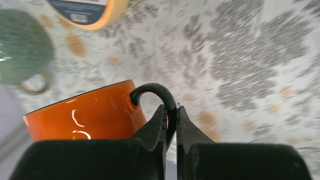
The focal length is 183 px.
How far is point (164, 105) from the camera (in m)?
0.136
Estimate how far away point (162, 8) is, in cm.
21.4
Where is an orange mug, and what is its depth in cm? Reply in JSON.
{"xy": [85, 110], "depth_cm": 12.1}
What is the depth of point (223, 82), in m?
0.247
